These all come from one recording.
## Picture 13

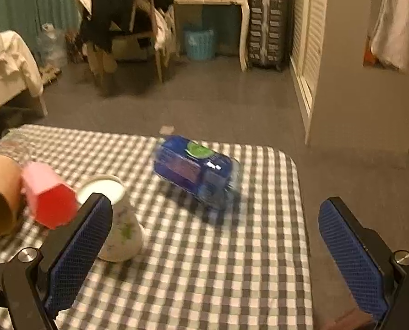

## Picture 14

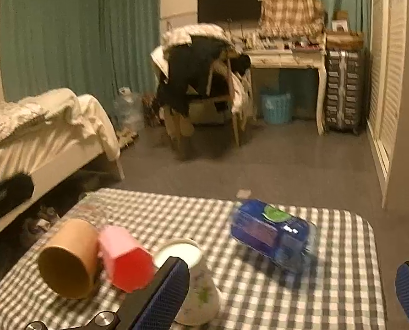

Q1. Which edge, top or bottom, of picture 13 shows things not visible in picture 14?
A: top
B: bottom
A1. B

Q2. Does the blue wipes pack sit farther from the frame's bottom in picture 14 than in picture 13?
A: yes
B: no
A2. B

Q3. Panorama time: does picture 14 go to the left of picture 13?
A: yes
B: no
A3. A

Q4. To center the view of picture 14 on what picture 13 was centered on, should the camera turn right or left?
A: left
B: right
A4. B

